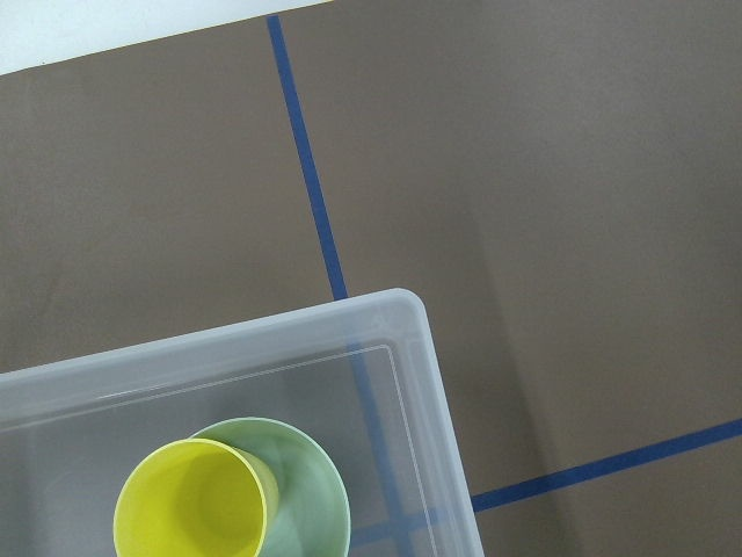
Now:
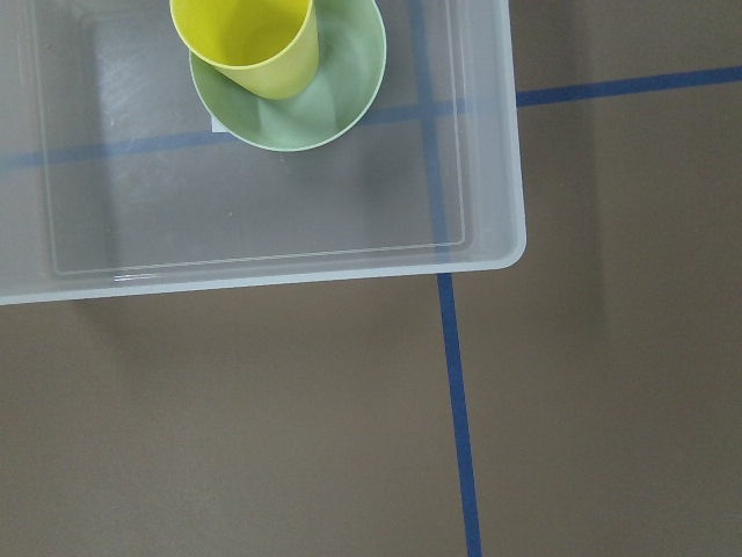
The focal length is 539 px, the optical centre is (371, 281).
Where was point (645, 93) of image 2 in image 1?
[621, 471]
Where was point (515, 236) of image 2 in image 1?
out of view
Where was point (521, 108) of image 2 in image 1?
[499, 509]
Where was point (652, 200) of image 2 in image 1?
out of view
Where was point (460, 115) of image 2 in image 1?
[438, 528]
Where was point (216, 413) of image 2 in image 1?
out of view
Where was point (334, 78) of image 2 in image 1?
[297, 508]
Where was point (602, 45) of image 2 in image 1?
[565, 429]
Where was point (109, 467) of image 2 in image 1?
out of view
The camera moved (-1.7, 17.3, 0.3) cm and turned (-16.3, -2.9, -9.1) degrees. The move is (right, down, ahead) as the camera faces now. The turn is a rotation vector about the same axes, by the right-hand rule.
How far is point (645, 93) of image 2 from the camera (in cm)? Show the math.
Match in image 1: (621, 471)
Lens distortion: small
With the camera's turn undone = (621, 471) rotated by (16.3, 2.9, 9.1) degrees = (617, 350)
Parallax in y = 350 − 93 = 257 px
Pixels from centre = 350 − 281 = 69 px
Depth = (focal length × move down − pixels from centre × move ahead) / parallax = (539 × 17.3 − 69 × 0.3) / 257 = (9324.7 − 20.7) / 257 = 9304 / 257 = 36.2 cm
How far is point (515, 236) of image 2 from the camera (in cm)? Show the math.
Match in image 1: out of view, so can't triangulate
Depth ≈ 27.1 cm
